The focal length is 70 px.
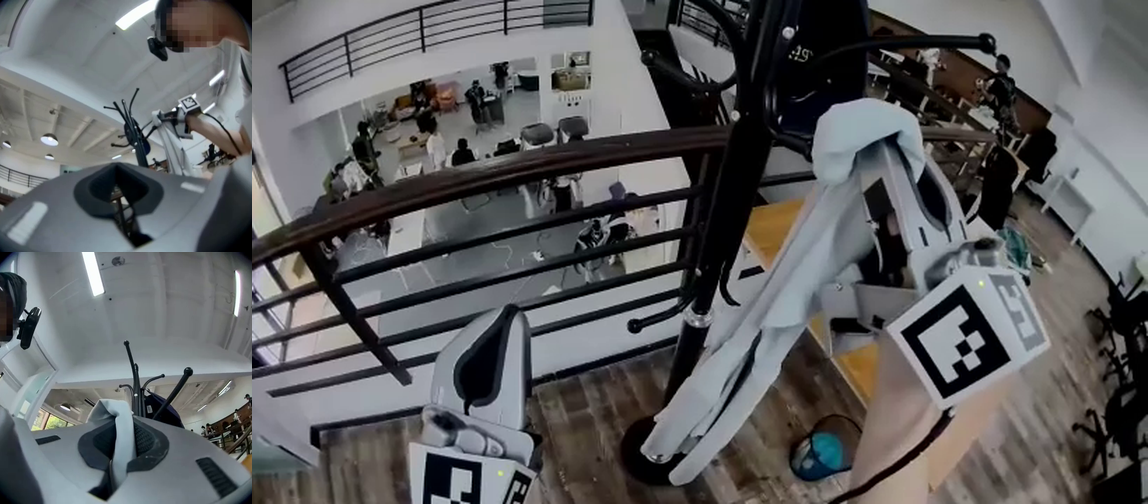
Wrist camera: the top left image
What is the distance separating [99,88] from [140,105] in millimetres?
2151

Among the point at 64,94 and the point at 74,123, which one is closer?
the point at 64,94

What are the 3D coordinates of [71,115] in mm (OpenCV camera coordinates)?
(-2319, -461, 2627)

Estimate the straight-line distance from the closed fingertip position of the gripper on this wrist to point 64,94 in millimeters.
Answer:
1094

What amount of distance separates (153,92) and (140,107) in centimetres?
87.4

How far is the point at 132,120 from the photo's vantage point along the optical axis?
0.471 metres

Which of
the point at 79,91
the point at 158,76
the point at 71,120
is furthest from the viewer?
the point at 71,120

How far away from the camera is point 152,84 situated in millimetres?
2659

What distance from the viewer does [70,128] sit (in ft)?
10.912

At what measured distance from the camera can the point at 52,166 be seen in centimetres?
305.0

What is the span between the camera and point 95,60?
1567 millimetres

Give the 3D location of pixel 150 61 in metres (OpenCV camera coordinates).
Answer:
(0.843, -2.001, 1.884)

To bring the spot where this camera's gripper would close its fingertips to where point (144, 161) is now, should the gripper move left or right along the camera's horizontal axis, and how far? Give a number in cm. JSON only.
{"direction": "right", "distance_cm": 10.2}

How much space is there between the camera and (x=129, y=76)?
7.225ft

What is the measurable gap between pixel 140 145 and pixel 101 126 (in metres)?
3.425

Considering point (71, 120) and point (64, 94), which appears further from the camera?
point (71, 120)

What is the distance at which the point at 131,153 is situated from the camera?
6354 millimetres

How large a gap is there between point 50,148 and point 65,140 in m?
1.299

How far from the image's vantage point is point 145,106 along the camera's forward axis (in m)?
3.436

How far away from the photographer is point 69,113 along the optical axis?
2.527 m

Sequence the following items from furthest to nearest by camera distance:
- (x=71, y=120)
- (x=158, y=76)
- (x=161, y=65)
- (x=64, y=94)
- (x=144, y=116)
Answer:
(x=144, y=116)
(x=71, y=120)
(x=158, y=76)
(x=161, y=65)
(x=64, y=94)

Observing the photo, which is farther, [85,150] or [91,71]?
[85,150]

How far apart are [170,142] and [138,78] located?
107.34 inches

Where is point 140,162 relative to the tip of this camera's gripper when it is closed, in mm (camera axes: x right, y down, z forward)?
(85, 126, 239)

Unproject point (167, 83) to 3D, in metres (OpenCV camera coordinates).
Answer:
(1.764, -1.761, 2.686)

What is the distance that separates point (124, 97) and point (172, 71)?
7.136 feet

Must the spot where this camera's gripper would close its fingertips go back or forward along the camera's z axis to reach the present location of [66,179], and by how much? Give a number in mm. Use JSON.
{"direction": "back", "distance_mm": 62}
